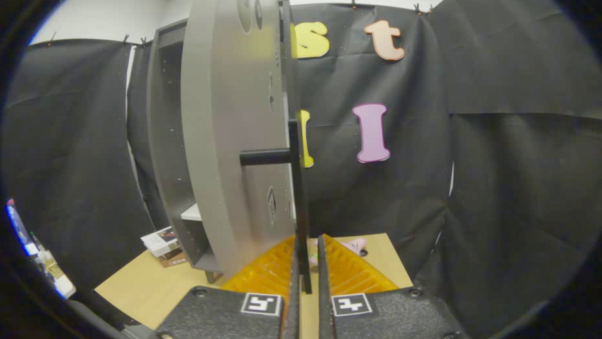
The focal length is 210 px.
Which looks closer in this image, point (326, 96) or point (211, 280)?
point (211, 280)

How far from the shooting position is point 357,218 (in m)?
1.051

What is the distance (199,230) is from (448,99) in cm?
126.9

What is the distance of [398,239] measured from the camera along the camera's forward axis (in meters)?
1.055

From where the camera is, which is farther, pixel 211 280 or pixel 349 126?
pixel 349 126

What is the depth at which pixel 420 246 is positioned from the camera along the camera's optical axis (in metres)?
1.038

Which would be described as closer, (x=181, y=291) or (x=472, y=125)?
(x=181, y=291)

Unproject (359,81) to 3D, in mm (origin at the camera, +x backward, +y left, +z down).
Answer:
(-862, -269, -466)

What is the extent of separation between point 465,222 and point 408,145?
599 mm

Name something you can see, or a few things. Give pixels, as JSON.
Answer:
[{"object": "door", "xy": [235, 133]}]

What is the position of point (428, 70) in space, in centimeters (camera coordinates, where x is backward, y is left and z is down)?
(-78.9, -63.8, -55.5)

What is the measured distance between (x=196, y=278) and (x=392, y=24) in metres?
1.593

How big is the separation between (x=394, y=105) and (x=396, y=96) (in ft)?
0.175

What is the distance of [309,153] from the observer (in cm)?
97.4

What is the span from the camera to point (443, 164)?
89.8 cm

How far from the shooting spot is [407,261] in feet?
3.566

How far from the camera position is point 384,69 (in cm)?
83.9

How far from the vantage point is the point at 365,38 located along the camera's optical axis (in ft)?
2.612
